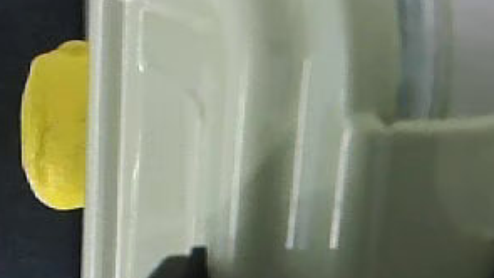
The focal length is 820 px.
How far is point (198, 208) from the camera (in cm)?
11.8
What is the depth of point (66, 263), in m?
0.401
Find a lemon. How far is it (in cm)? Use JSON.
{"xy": [57, 84], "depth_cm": 32.0}
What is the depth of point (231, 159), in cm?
10.4
